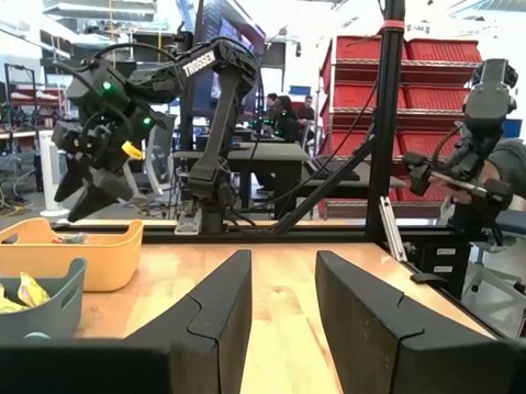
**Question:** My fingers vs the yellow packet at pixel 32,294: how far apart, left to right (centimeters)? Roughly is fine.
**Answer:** 27 centimeters left.

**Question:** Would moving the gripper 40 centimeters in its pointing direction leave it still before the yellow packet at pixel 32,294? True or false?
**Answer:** False.

